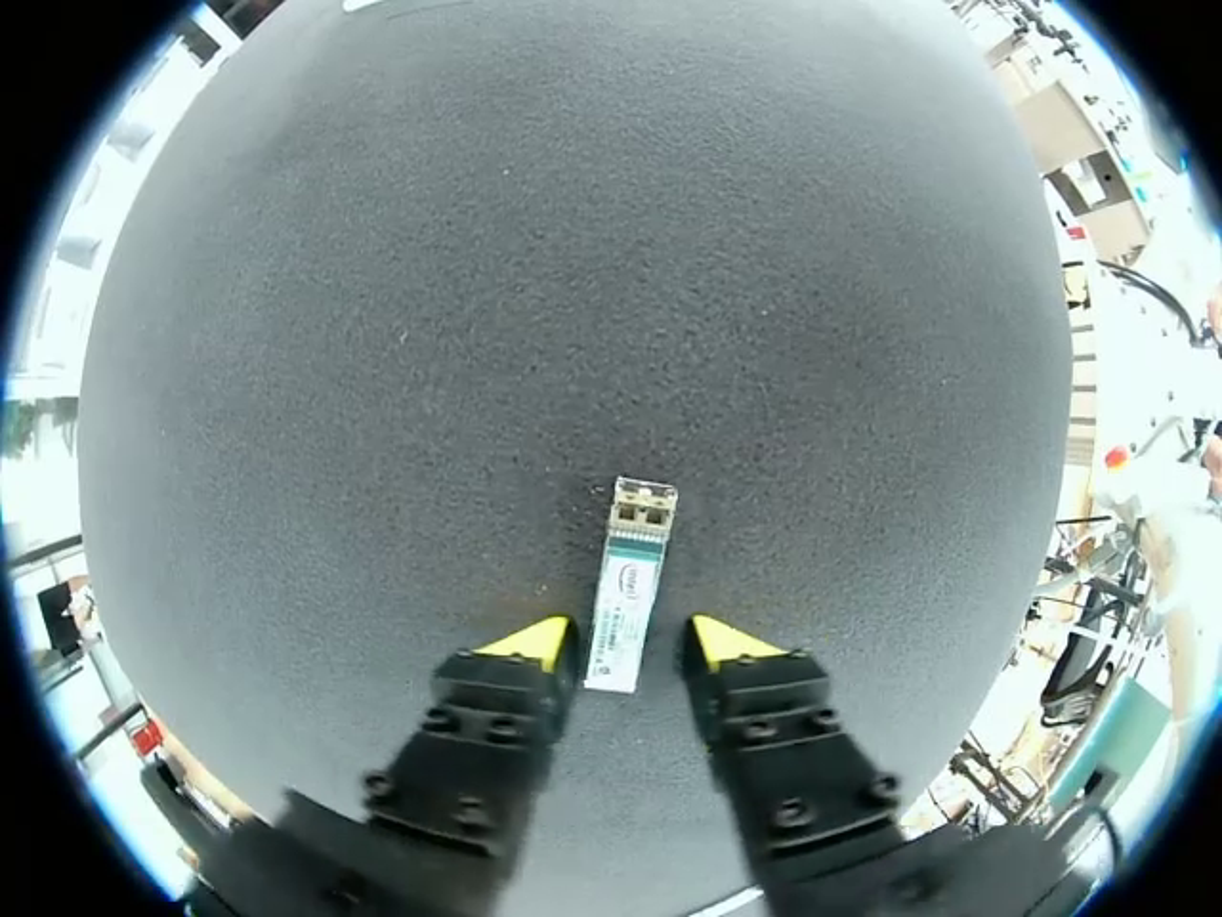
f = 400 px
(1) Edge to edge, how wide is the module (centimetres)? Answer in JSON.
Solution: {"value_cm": 1.4}
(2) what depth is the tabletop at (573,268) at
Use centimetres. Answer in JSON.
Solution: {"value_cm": 9.1}
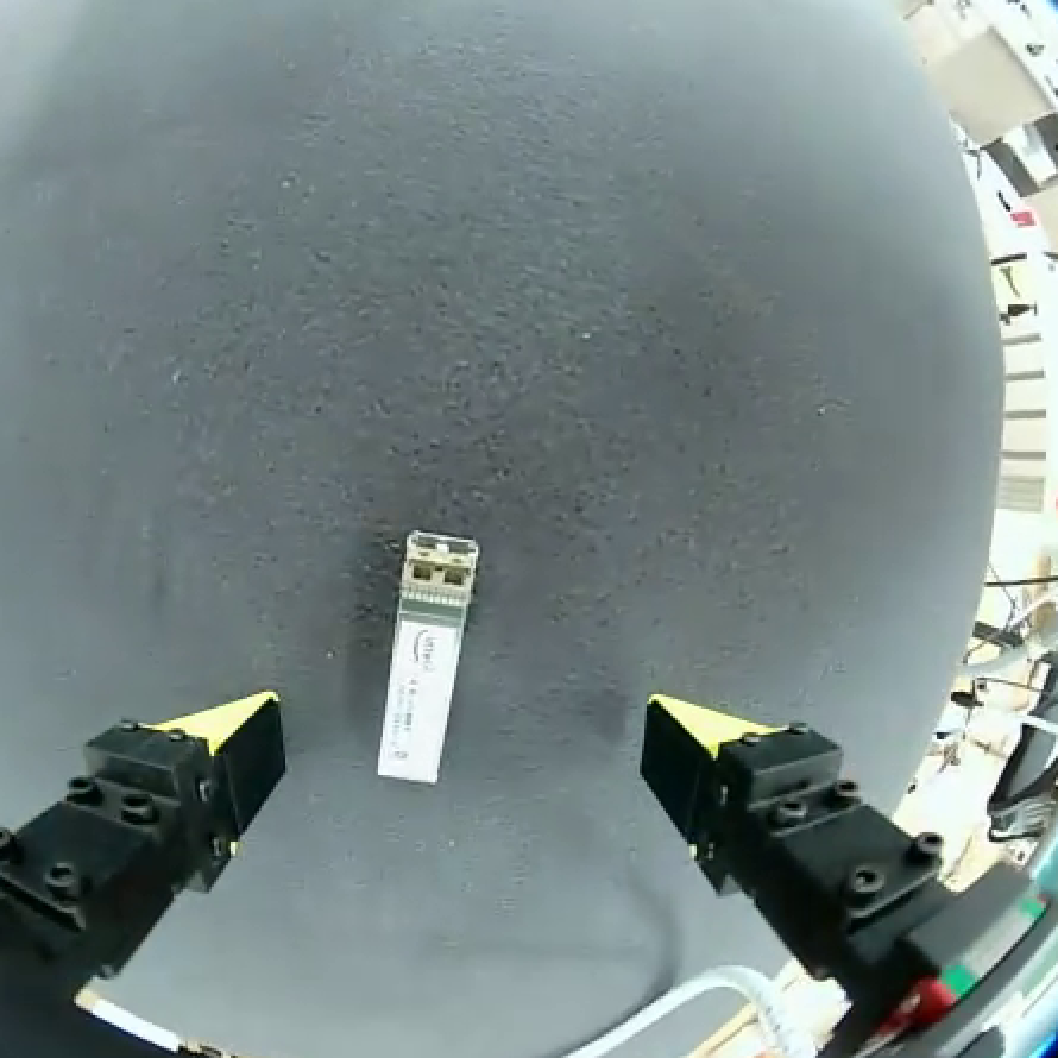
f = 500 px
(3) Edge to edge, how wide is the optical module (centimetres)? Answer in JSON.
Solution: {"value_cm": 1.3}
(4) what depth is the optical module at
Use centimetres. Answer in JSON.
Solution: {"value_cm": 9.9}
